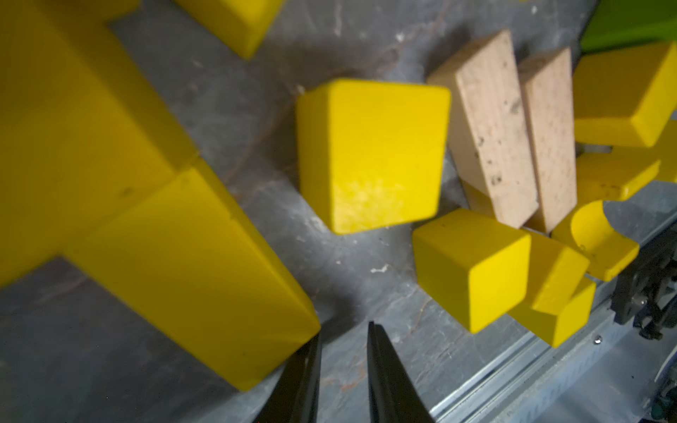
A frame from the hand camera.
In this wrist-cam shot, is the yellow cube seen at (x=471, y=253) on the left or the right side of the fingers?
Right
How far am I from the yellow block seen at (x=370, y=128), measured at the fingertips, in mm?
81 mm
